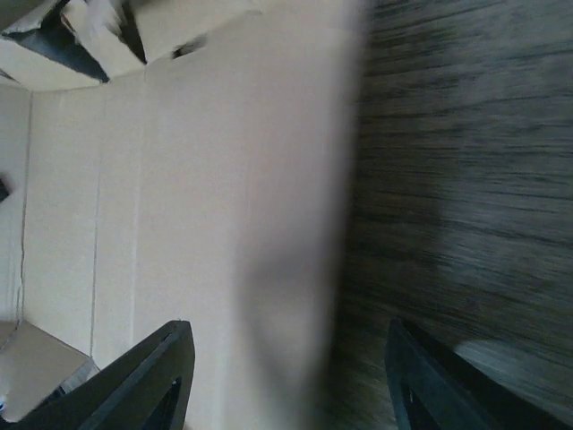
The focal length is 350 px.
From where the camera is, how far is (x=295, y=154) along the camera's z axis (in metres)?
0.117

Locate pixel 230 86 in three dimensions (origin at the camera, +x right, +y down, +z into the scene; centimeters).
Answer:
(-2.1, -5.0, 13.5)

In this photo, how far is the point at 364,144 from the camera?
98 mm

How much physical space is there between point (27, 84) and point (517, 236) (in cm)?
29.2

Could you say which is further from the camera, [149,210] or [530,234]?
[149,210]

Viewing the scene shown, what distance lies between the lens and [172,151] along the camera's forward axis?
0.165 metres

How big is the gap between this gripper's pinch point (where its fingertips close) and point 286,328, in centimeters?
3.3

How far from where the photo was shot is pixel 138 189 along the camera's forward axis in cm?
18.6

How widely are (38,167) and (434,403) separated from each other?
0.290m

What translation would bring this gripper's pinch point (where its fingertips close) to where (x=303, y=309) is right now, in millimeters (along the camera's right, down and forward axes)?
(5, -2, 26)

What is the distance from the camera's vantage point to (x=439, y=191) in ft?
0.282

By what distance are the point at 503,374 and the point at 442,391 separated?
24 millimetres

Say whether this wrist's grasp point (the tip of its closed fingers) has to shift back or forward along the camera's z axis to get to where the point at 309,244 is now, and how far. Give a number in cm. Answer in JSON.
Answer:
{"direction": "forward", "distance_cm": 2.1}

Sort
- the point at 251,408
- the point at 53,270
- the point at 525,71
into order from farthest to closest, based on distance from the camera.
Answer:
the point at 53,270 → the point at 251,408 → the point at 525,71

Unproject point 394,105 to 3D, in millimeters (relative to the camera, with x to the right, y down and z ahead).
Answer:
(29, -29, 91)

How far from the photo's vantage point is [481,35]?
2.99 inches

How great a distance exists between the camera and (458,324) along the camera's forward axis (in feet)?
0.283

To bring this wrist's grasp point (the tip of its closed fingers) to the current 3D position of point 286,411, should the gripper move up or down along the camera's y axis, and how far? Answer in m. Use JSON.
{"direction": "down", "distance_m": 0.041}

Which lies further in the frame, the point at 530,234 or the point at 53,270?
the point at 53,270

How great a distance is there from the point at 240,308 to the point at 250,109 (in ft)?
0.260

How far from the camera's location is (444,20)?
8.1 cm

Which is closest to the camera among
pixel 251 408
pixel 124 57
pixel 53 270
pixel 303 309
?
pixel 303 309

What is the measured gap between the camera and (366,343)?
0.105 m

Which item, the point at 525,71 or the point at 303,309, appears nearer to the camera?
the point at 525,71

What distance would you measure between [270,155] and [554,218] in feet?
0.274

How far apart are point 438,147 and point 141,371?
8.3cm

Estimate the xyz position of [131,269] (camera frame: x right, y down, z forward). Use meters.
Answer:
(-0.086, 0.030, 0.195)
